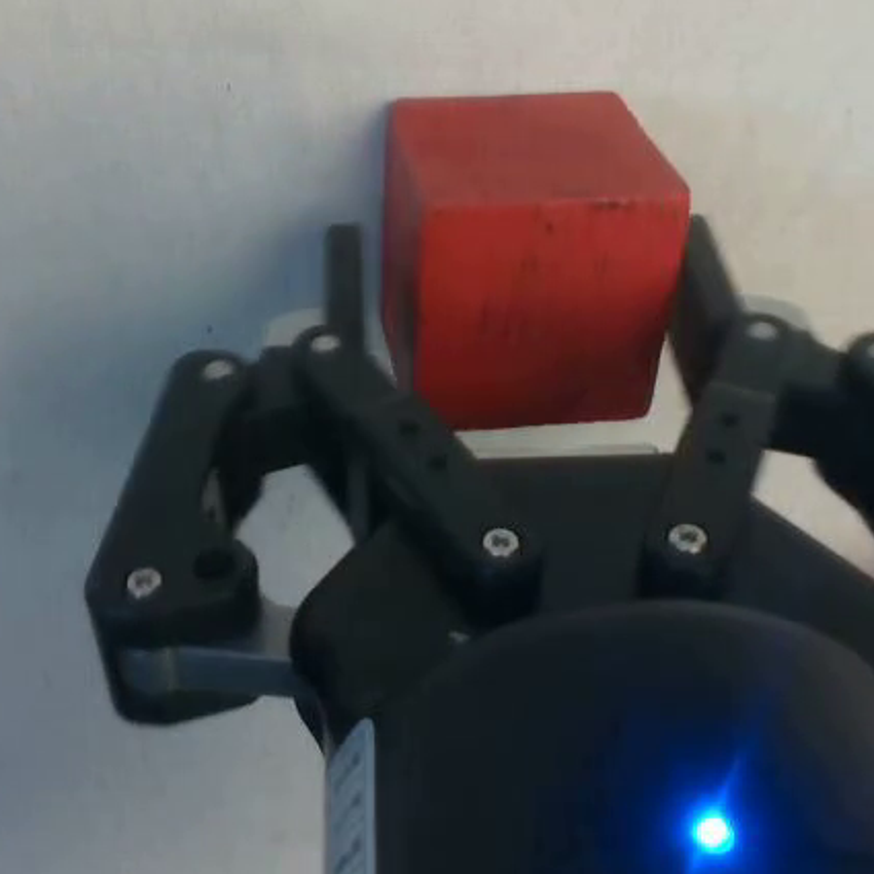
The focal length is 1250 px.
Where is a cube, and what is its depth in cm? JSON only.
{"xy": [529, 260], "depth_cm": 21.5}
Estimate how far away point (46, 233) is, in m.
0.27
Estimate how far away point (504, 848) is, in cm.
10.3
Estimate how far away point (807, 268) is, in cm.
29.0
